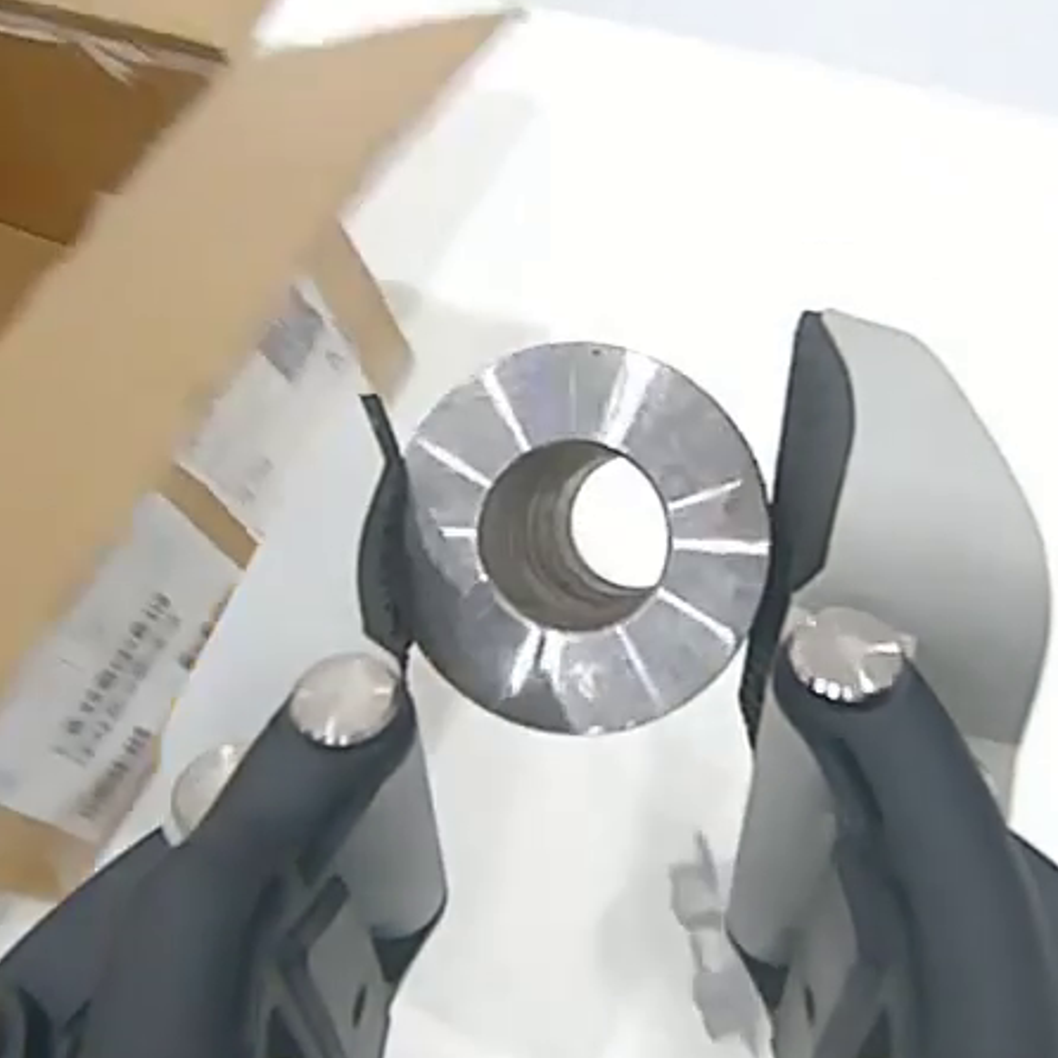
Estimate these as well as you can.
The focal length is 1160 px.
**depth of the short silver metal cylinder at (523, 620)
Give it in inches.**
4 inches.

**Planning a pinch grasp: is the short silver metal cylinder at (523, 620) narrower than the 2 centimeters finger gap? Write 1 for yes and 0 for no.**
0

